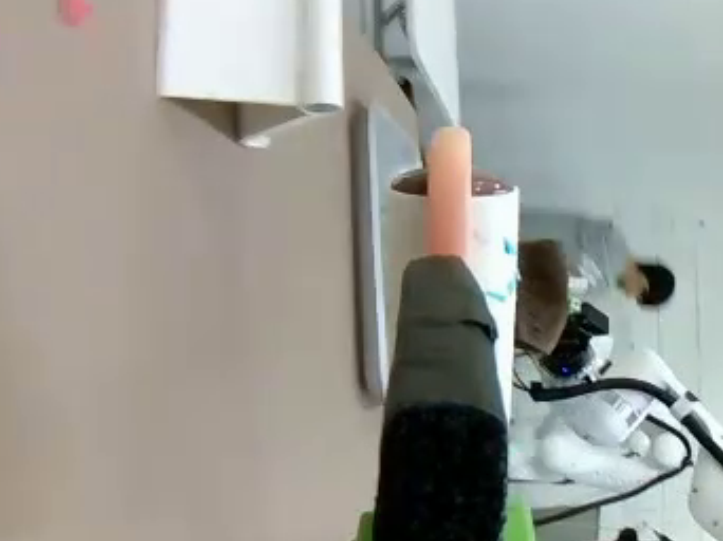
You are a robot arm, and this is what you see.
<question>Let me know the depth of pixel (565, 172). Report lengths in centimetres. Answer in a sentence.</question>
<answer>Pixel (565, 172) appears at a camera distance of 412.2 cm.</answer>
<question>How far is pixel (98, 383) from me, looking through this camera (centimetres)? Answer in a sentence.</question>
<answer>Pixel (98, 383) sits 36.5 cm from the camera.</answer>
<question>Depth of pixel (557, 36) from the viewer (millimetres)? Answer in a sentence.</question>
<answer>From the lens, pixel (557, 36) is about 3771 mm away.</answer>
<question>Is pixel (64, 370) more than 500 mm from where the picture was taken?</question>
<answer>Nope.</answer>
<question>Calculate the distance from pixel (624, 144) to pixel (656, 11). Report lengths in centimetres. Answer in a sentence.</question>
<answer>Measured point to point, pixel (624, 144) and pixel (656, 11) are 87.9 cm apart.</answer>
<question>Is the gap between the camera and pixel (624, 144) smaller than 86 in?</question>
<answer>Nope.</answer>
